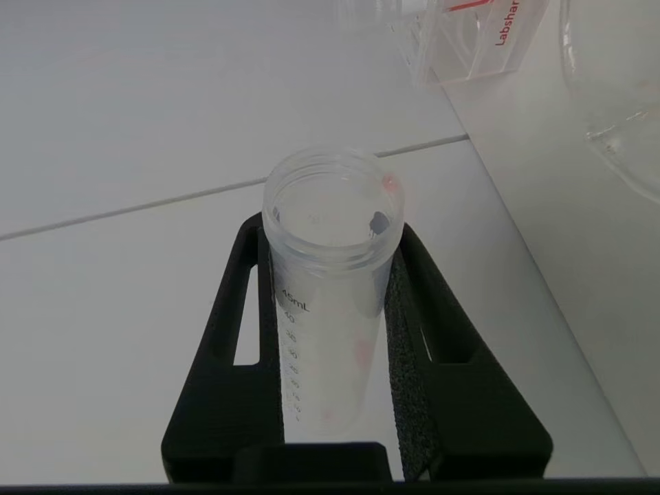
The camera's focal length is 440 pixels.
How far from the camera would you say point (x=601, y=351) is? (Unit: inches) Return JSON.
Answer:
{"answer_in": 13.2}
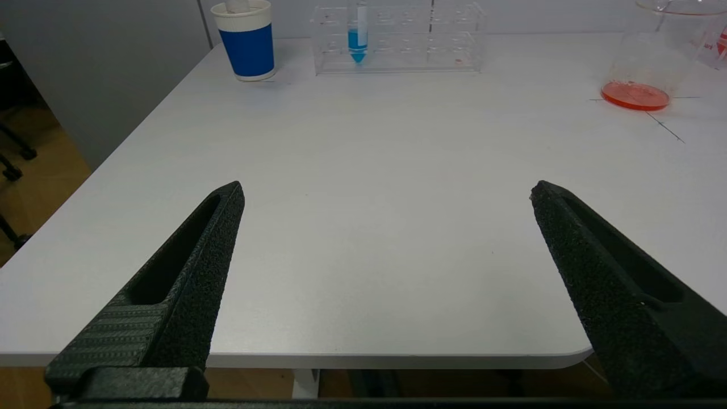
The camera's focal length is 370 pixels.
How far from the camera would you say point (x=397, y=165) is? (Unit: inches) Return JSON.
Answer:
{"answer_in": 13.9}
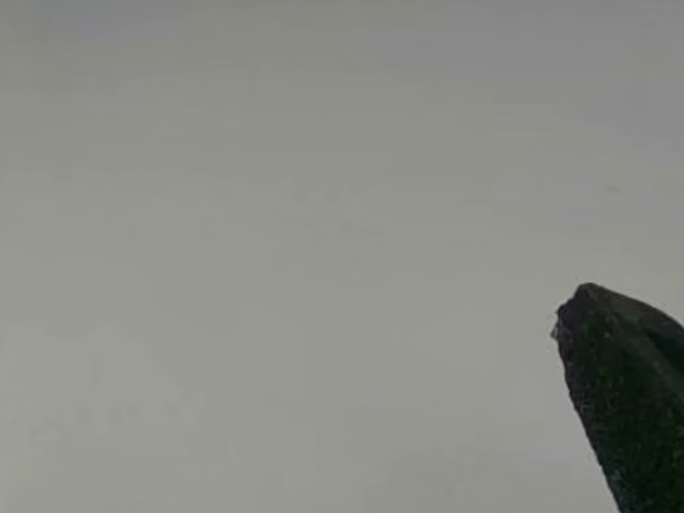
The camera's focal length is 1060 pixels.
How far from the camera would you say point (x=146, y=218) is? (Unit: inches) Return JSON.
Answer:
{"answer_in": 14.1}
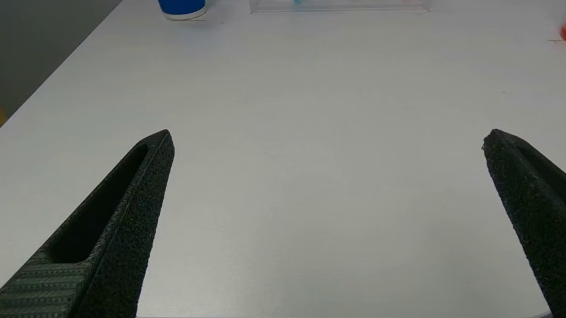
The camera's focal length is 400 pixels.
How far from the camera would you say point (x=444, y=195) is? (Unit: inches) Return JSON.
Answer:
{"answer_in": 10.6}
